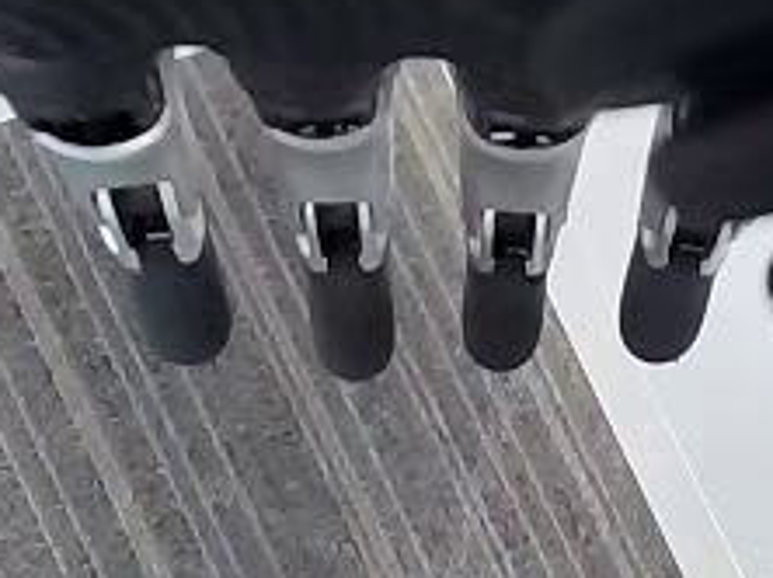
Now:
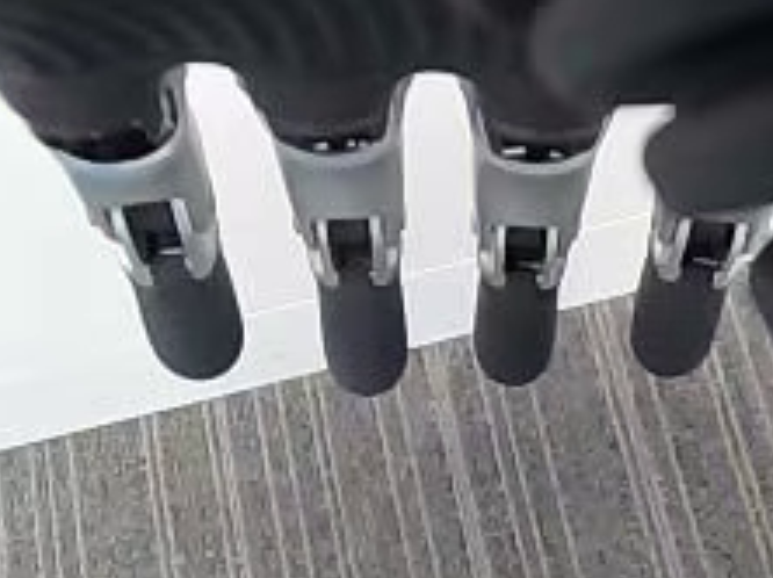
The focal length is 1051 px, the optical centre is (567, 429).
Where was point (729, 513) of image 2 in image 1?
hidden
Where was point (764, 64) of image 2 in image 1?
on the gripper
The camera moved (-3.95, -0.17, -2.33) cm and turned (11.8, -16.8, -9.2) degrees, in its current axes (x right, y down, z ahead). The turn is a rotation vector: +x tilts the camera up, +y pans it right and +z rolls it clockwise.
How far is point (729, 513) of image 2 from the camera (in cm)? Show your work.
Same point in image 1: hidden, so can't triangulate
Depth by eye ≈ 60.7 cm
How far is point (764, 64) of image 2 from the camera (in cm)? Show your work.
Same point in image 1: it moves with the camera, so can't triangulate
Depth by eye ≈ 6.0 cm
